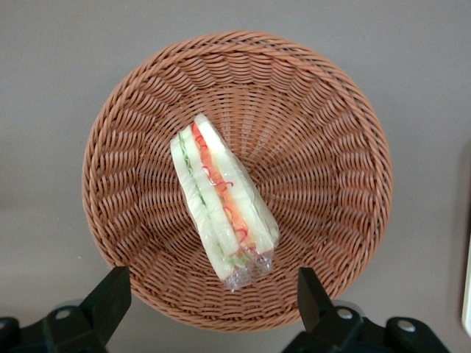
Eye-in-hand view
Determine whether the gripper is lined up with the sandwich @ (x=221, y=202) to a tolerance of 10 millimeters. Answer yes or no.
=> No
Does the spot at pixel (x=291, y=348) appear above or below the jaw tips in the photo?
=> Below
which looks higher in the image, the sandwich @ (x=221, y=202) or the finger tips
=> The sandwich @ (x=221, y=202)
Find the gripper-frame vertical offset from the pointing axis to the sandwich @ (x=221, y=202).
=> 25 millimeters up
